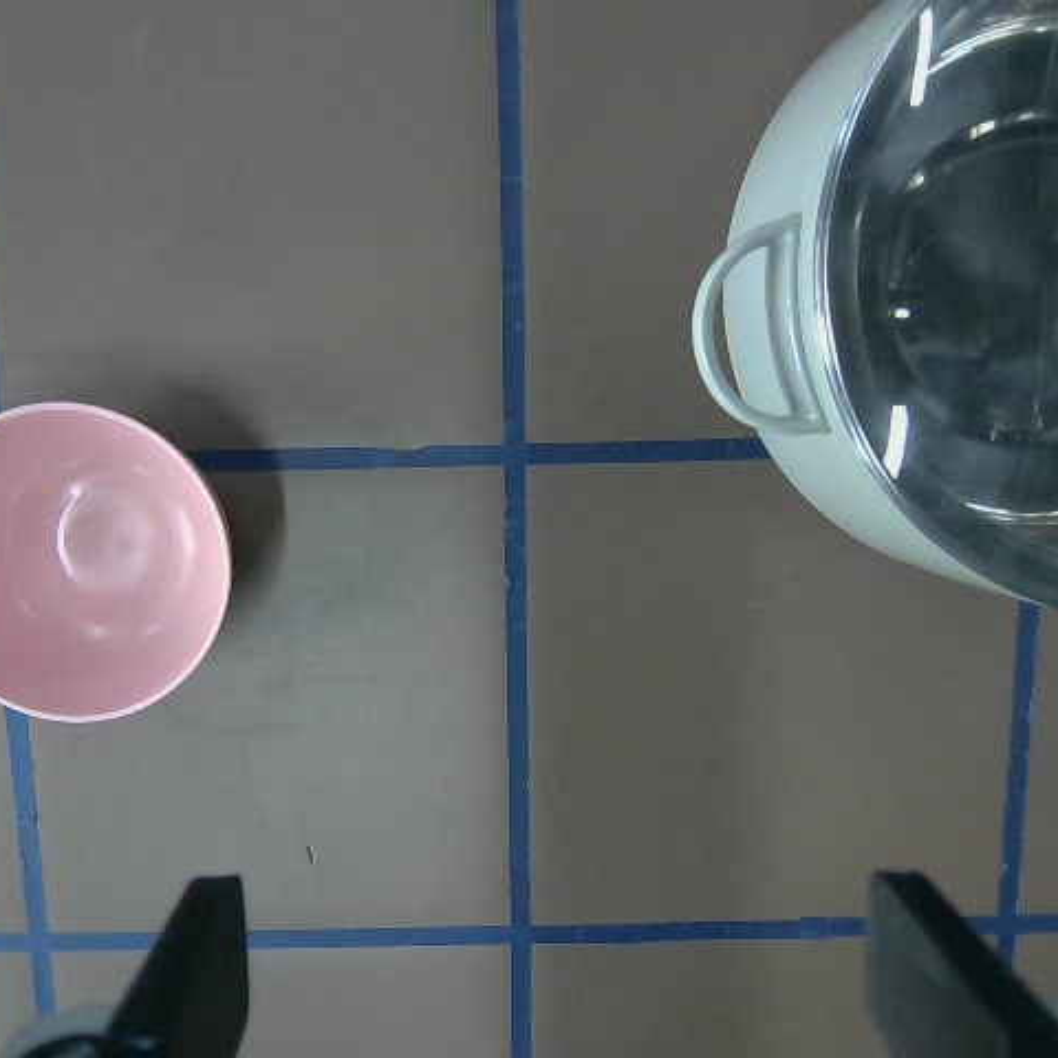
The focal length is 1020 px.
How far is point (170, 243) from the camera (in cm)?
45.6
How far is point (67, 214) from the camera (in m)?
0.454
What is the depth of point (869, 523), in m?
0.385
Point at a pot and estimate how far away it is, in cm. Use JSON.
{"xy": [942, 270], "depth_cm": 40.8}
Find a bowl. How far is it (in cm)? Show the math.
Location: (65, 538)
Edge pixels: (69, 404), (69, 719)
Apparent span = 719 − 404 = 315 px
Actual span ≈ 13.3 cm
Depth = focal length × actual span / apparent span = 1020 × 13.3 / 315 = 43.1 cm
